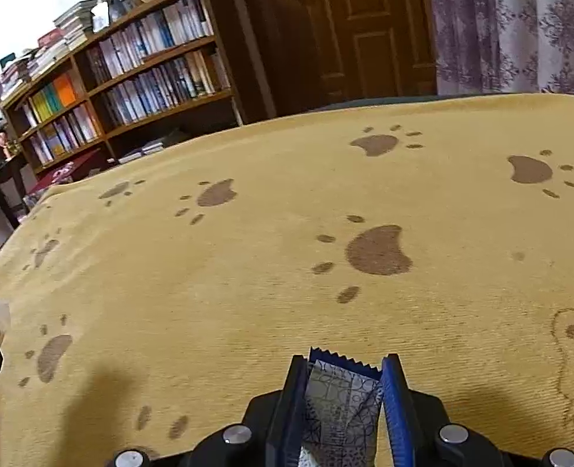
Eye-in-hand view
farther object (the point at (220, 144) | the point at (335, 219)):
point at (220, 144)
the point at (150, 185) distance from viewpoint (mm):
390
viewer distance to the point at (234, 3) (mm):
1397
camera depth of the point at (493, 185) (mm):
225
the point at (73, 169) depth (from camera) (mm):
1618
